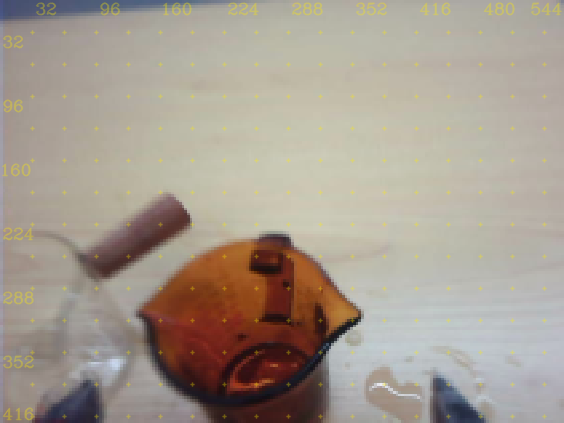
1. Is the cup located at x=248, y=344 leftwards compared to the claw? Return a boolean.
True
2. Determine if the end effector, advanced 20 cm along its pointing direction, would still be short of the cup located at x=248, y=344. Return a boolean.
False
